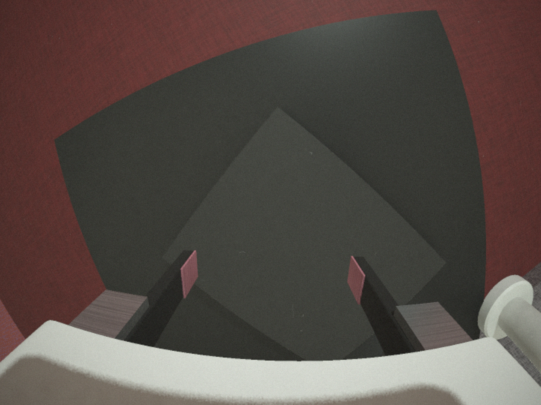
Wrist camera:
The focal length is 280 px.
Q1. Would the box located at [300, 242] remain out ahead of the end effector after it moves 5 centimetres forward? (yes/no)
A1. yes

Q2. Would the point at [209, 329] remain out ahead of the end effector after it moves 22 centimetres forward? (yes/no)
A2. no

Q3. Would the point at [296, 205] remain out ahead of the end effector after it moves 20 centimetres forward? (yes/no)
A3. no

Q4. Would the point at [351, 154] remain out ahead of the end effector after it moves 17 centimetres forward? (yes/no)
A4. no

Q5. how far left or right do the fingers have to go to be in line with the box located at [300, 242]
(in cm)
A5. It's 2.2 centimetres to the right.

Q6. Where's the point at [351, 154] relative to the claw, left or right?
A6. Looks like right.

